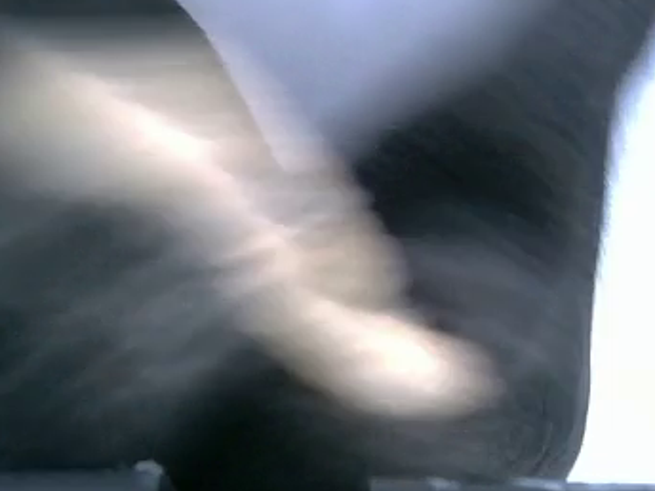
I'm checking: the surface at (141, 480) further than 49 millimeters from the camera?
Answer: no
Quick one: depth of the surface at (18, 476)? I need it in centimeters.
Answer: 3.3 centimeters
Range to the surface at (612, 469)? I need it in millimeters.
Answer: 211 millimeters
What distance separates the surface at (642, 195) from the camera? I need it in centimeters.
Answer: 18.5 centimeters
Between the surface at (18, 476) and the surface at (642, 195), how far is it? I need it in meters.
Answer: 0.179 meters
